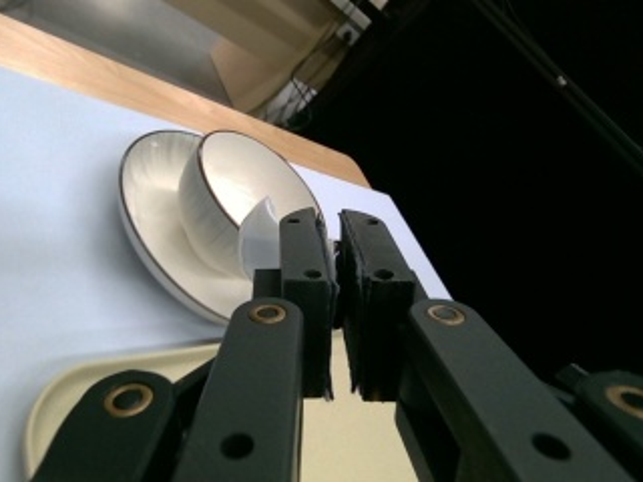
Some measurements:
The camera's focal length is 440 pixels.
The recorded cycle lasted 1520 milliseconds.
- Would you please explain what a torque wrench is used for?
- It is used to tighten a bolt or nut to a specific torque.
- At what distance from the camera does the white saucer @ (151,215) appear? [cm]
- From the viewpoint of this photo, the white saucer @ (151,215) is 30.8 centimeters away.
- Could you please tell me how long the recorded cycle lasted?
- 1520 milliseconds
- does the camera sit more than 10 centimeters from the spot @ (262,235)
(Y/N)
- Y
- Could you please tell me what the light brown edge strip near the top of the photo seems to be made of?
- Wood or wood-look material
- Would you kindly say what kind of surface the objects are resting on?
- A pale tabletop
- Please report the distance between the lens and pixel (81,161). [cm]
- The depth of pixel (81,161) is 29.5 centimeters.
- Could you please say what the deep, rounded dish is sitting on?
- A dark-rimmed white plate or saucer
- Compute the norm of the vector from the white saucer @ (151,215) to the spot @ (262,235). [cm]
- The 3D distance between the white saucer @ (151,215) and the spot @ (262,235) comes to 17.2 centimeters.
